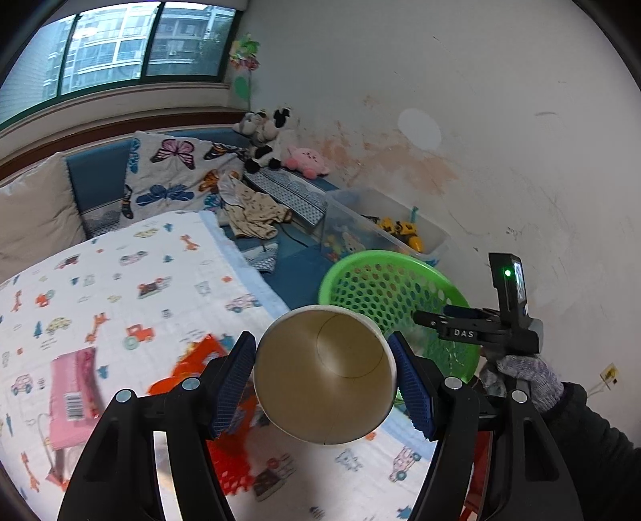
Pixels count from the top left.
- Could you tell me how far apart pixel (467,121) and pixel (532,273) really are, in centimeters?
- 61.4 cm.
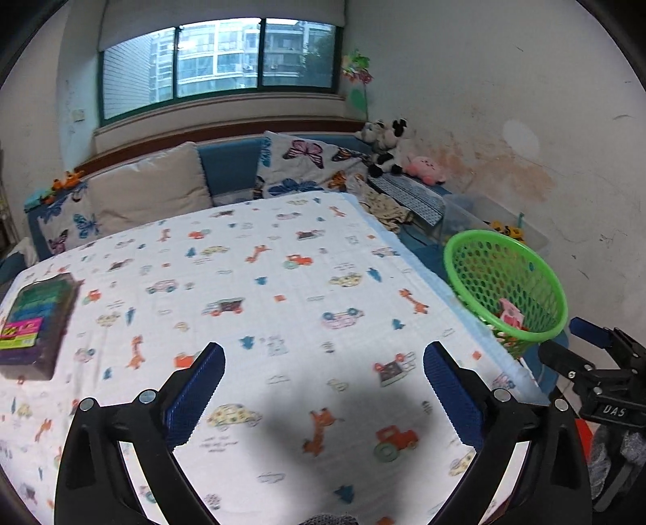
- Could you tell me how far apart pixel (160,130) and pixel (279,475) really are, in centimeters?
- 200.7 cm.
